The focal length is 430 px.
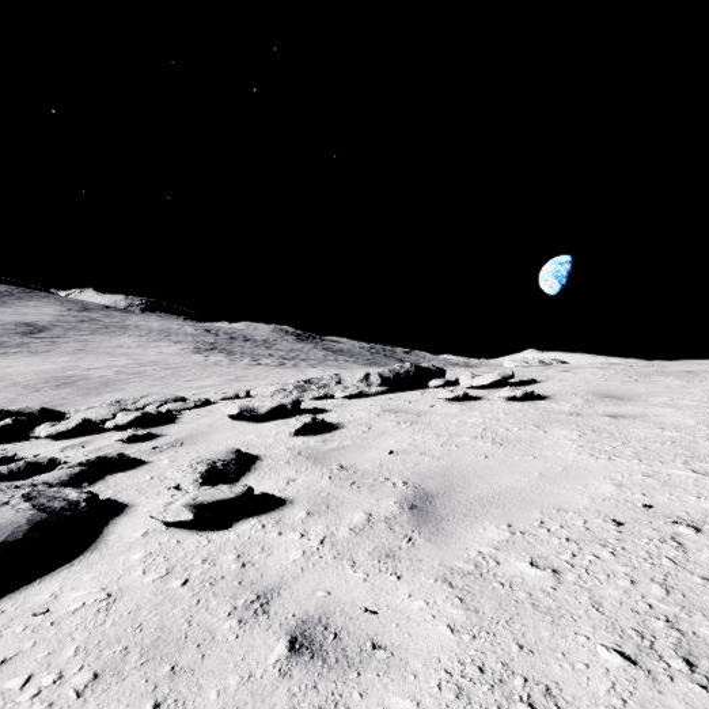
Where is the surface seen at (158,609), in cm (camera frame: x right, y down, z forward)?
(-99, 128, 214)

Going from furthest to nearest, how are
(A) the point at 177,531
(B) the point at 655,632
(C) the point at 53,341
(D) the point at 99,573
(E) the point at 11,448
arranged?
(C) the point at 53,341 > (E) the point at 11,448 > (A) the point at 177,531 > (D) the point at 99,573 > (B) the point at 655,632

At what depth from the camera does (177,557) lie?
8.72ft

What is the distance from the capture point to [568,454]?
3753 millimetres

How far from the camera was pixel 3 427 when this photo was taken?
24.2 ft

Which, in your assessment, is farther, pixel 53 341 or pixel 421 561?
pixel 53 341

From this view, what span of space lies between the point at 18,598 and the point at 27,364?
28.7m

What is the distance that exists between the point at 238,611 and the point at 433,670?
0.95 m

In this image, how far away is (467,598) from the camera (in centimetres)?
202

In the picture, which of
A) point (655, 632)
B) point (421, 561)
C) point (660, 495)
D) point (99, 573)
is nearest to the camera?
point (655, 632)

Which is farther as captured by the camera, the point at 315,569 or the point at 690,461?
the point at 690,461

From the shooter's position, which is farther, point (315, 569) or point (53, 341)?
point (53, 341)

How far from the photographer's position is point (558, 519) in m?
2.66

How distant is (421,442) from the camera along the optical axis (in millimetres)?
4647

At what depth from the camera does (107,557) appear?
274 cm

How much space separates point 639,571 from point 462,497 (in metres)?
1.15

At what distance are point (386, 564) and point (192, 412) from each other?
289 inches

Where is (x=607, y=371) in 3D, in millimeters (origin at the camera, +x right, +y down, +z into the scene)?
(4949, 339, 8954)

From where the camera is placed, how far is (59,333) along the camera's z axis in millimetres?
44416

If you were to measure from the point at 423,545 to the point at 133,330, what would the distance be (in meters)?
63.6

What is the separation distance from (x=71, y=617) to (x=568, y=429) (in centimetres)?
426

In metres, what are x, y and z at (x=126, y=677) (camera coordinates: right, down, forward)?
(-0.91, 1.29, 1.71)

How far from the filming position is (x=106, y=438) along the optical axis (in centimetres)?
693
